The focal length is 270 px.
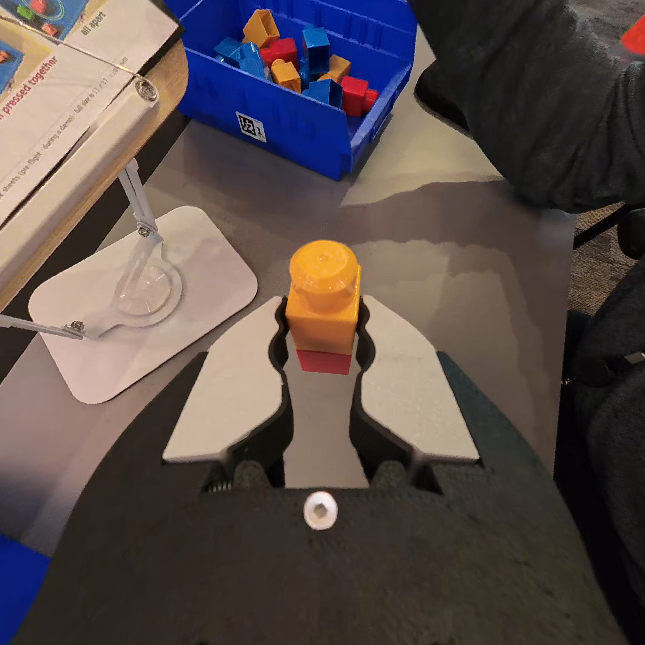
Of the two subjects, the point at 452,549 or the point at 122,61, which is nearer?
the point at 452,549

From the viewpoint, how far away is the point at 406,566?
4.3 centimetres

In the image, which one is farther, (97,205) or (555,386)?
(97,205)

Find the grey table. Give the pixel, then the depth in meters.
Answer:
[436,296], 0.333 meters

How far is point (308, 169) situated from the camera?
1.260 ft

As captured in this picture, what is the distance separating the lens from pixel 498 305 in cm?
33.2

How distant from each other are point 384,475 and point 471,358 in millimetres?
299

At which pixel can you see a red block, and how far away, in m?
[324, 362], 0.151 m

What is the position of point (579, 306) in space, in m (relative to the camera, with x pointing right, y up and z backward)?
(1.079, 0.068, -1.134)

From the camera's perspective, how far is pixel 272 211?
1.187ft

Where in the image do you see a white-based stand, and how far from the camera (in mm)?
(139,307), 305 mm

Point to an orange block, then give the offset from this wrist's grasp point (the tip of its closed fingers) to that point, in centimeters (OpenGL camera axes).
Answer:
(323,307), offset (0.0, -0.4, 3.6)

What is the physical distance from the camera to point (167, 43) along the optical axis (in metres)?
0.19

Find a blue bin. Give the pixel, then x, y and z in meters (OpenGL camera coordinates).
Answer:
(289,115), at (-0.038, 0.240, -0.313)

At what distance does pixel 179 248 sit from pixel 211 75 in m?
0.20

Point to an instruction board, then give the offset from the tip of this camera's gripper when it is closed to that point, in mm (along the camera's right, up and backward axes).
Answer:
(62, 104), offset (-149, 115, -13)

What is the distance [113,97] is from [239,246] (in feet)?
0.60

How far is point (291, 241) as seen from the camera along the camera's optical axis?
13.75 inches

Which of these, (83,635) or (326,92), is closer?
(83,635)

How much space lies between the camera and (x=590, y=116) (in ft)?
0.88

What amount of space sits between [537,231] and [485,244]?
0.253 ft

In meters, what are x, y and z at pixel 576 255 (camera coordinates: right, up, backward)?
(1.135, 0.301, -1.210)

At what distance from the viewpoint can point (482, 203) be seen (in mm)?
376
